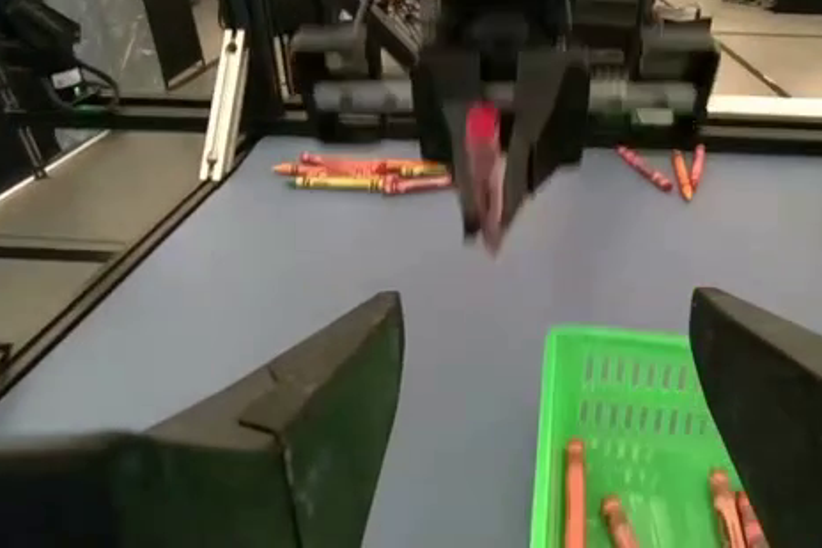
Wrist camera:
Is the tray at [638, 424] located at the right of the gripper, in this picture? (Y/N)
Y.

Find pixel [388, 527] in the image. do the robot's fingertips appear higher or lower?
Higher.

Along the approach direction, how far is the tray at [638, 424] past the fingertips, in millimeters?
127 millimeters.

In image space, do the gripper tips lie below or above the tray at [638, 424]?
Above.

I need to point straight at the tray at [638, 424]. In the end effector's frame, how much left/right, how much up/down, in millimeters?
Right: 59 millimeters, down: 128 millimeters.

